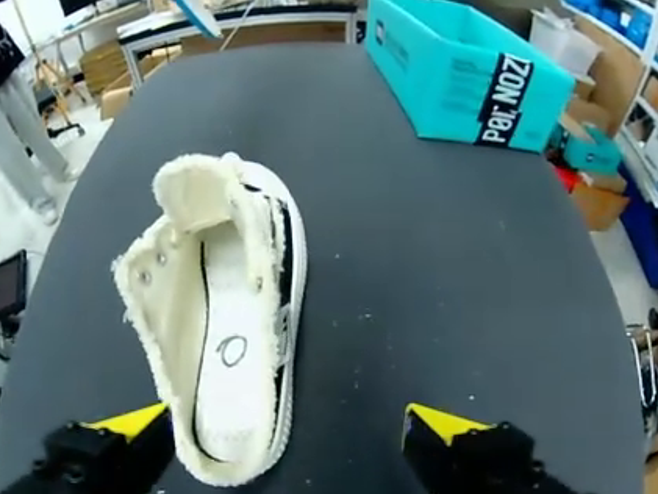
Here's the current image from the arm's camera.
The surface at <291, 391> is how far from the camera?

0.206 meters

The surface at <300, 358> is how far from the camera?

0.236 meters

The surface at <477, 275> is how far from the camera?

0.288 meters

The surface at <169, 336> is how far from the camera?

0.176 meters

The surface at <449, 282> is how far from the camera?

0.283 meters

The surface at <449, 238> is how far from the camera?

0.313 meters

